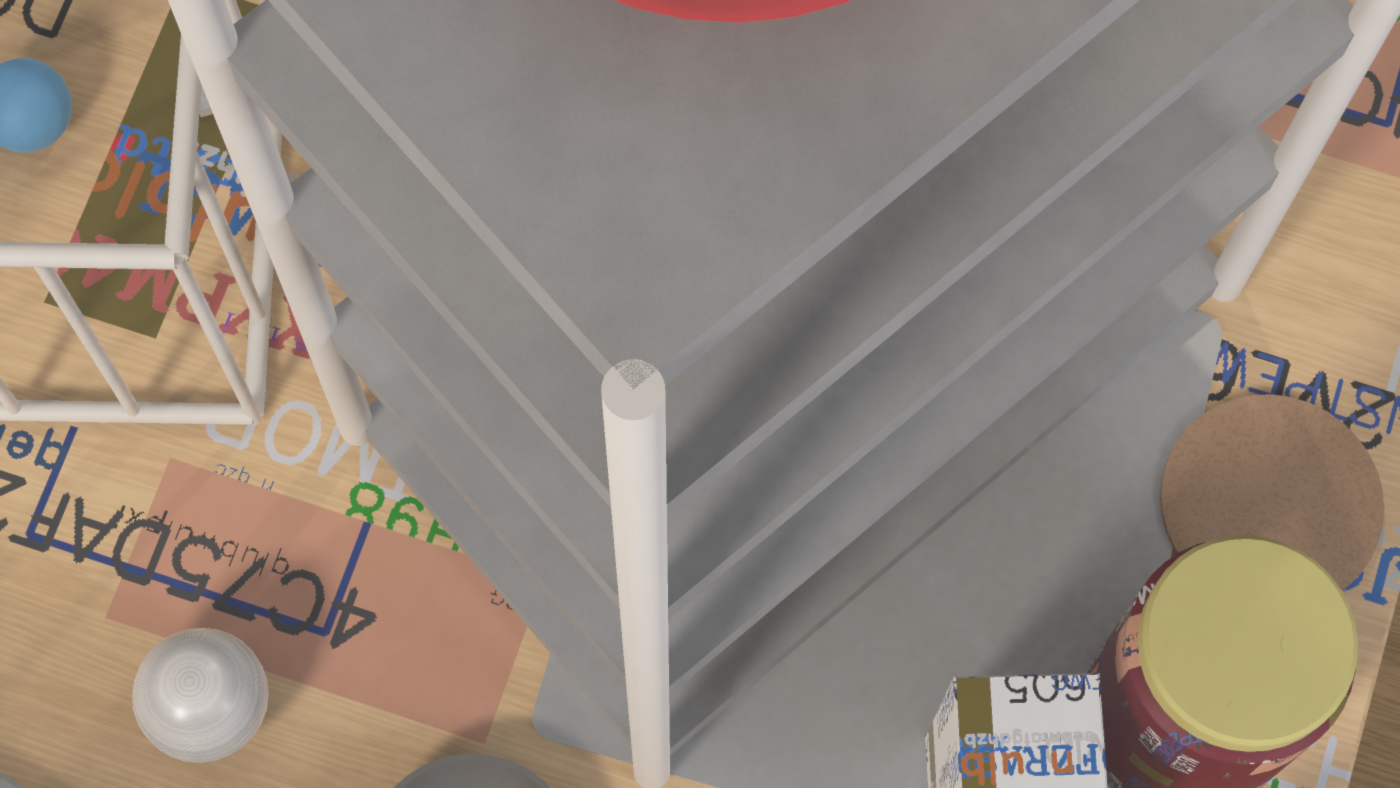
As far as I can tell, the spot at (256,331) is 4.1 ft from the camera.
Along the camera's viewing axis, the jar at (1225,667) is 3.4 ft out.
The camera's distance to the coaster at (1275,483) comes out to 4.0 ft.
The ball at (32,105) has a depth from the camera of 4.1 ft.
